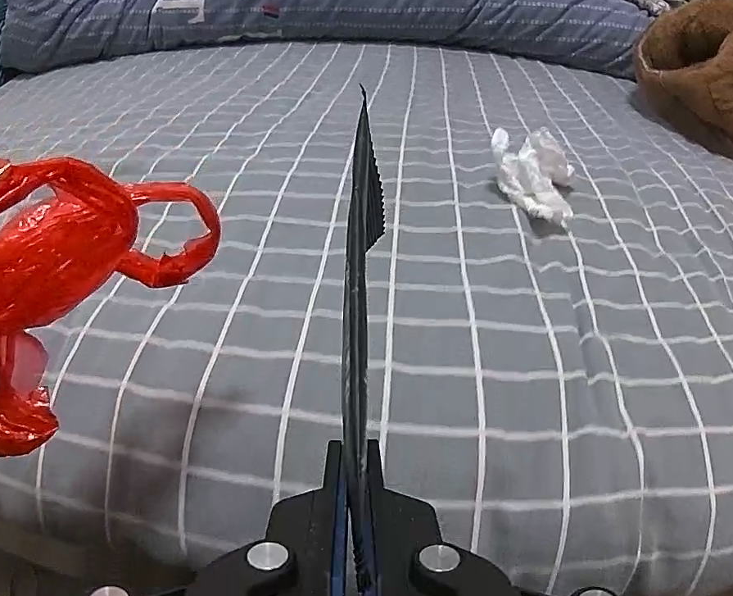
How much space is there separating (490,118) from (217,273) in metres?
0.43

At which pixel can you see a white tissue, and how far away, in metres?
[533,174], 0.403 metres

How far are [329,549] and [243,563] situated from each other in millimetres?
15

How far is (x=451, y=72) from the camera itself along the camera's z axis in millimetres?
791

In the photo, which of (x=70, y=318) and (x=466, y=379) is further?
(x=70, y=318)

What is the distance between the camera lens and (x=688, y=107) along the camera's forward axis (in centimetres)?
60.1

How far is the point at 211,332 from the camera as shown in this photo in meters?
0.29

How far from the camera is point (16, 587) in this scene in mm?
583

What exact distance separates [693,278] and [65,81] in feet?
3.63

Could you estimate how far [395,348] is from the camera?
0.28 metres

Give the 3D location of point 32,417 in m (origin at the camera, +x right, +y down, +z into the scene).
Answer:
(-0.110, 0.038, 0.137)

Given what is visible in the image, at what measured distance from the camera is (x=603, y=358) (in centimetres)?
28.4

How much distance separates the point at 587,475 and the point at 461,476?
6.8 cm

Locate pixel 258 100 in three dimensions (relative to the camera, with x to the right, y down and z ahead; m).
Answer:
(-0.147, -0.274, 0.649)

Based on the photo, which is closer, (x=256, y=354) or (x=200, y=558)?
(x=200, y=558)

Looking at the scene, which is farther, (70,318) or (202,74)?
(202,74)

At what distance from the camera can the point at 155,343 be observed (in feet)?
0.94

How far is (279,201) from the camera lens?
1.373 feet

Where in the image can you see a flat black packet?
[363,260]
